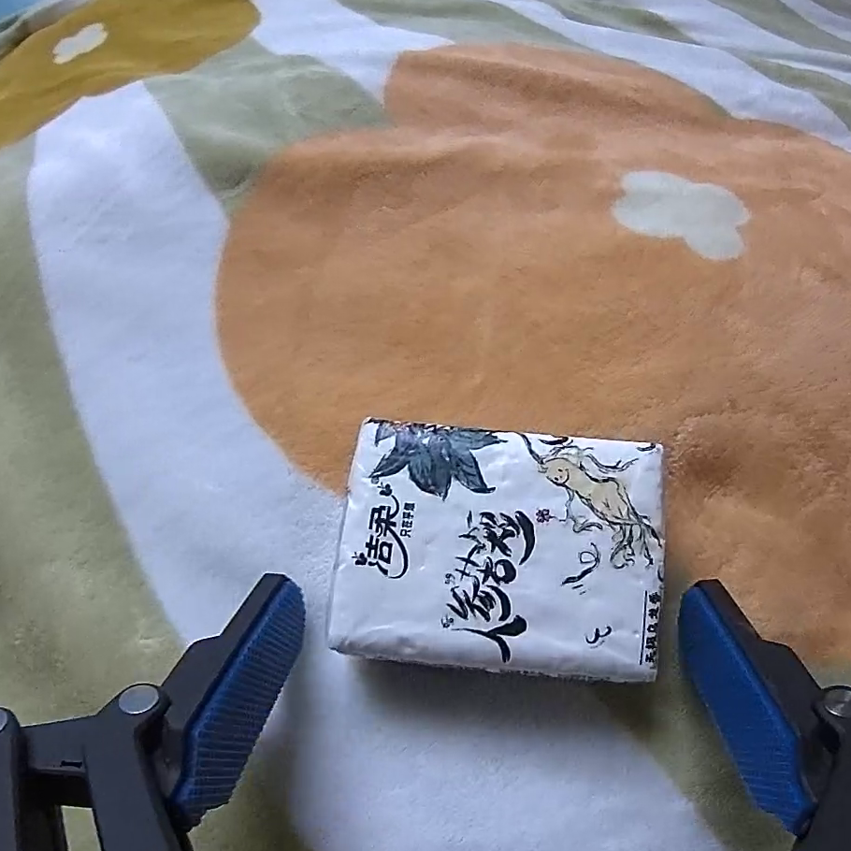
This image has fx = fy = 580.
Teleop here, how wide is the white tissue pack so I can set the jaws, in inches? 2.4 in
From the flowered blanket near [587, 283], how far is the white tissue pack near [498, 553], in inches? 3.4 in
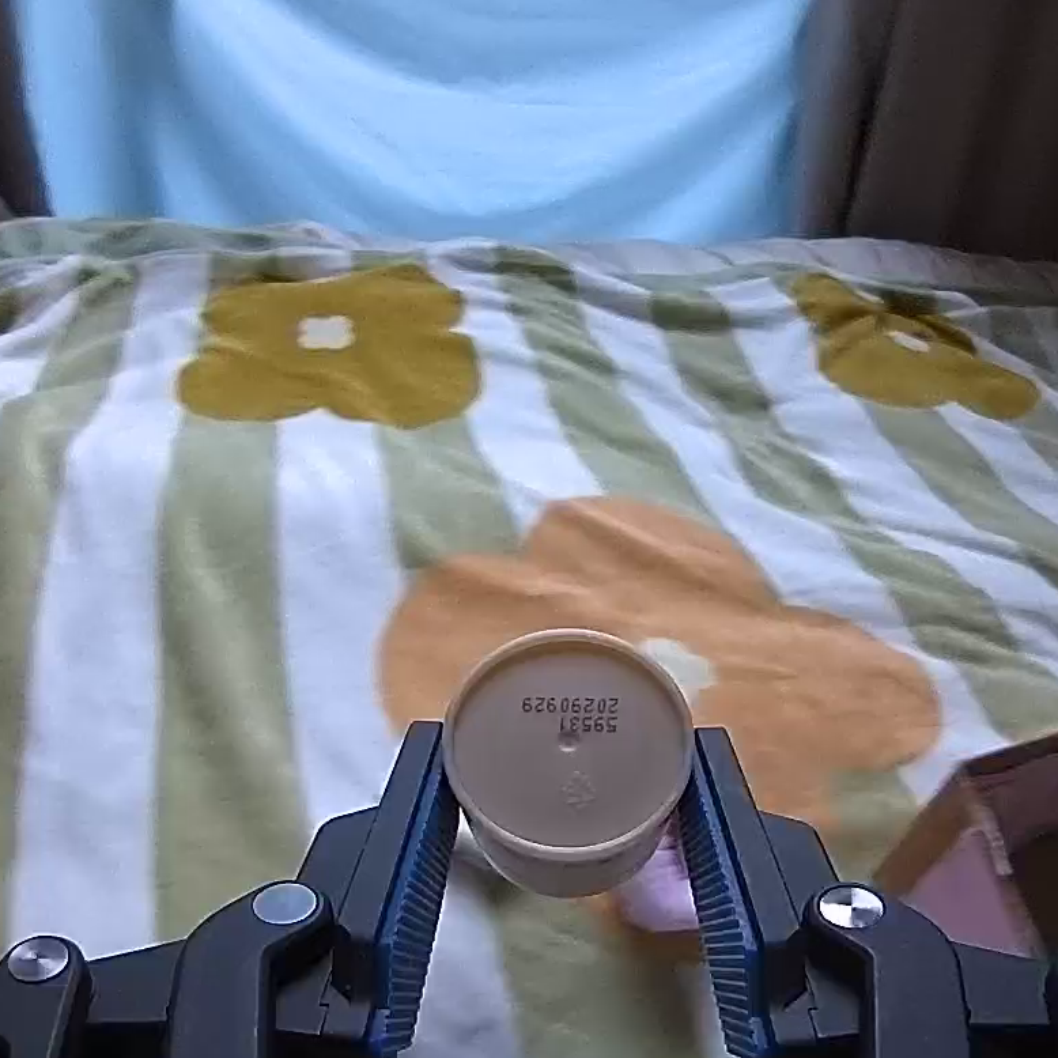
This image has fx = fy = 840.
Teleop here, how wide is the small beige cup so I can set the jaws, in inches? 1.4 in
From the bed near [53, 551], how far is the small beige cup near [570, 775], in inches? 16.2 in
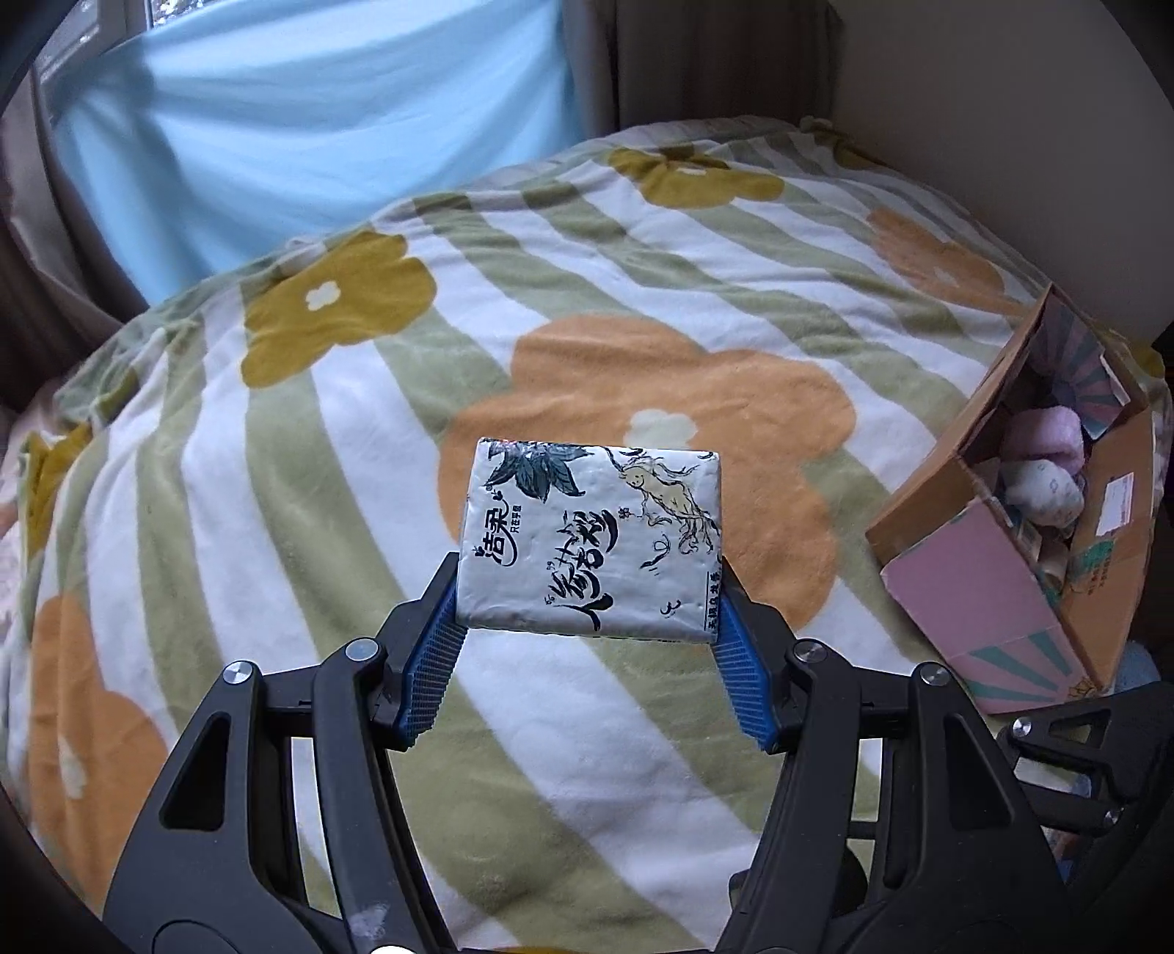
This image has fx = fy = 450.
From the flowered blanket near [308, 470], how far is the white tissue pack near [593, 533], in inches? 10.5 in
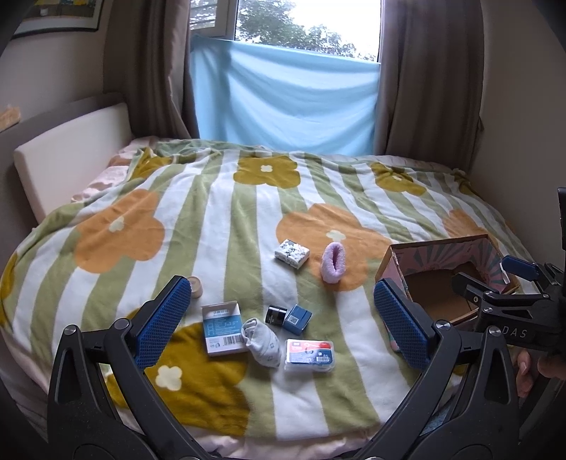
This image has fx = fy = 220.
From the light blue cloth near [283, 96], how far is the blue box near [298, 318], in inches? 44.4 in
